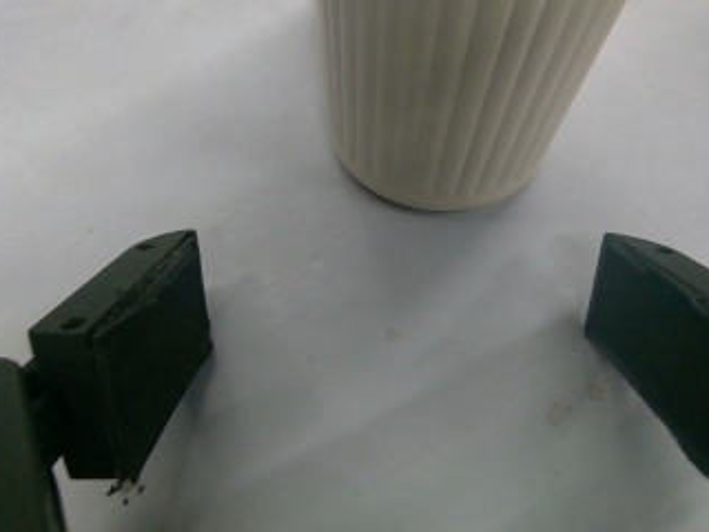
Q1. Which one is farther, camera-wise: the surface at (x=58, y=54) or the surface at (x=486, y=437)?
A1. The surface at (x=58, y=54) is deeper.

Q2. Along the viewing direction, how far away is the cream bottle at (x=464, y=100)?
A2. Around 85 mm.

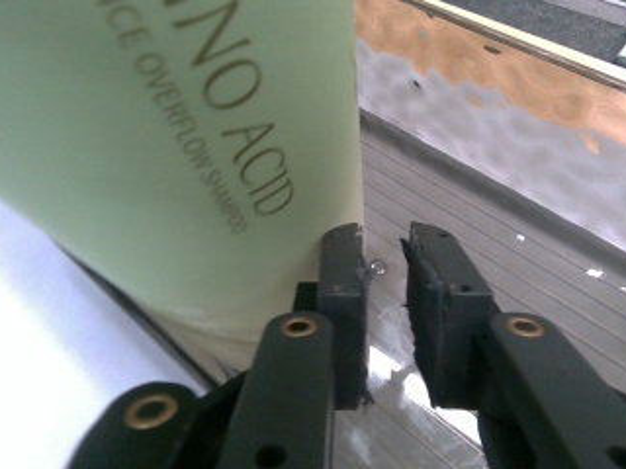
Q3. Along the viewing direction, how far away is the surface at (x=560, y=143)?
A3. Around 164 mm.

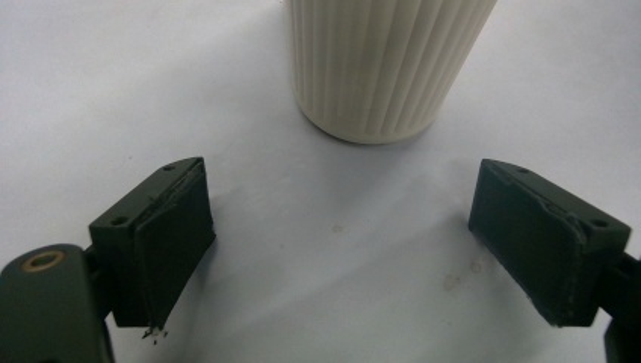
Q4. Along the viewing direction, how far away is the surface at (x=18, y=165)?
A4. Around 110 mm.

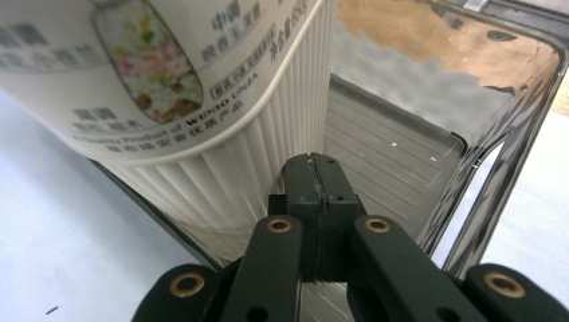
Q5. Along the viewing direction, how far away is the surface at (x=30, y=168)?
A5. Around 196 mm.

